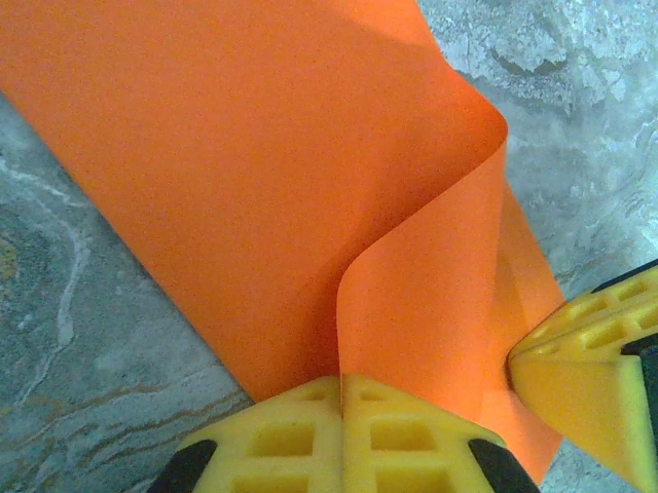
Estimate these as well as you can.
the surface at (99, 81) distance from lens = 0.072 meters
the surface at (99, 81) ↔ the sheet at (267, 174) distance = 0.035 meters
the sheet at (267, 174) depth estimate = 0.088 meters
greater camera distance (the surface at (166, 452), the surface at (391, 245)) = the surface at (391, 245)
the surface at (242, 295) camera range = 0.085 meters
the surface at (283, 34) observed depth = 0.090 meters
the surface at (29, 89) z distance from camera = 0.068 meters
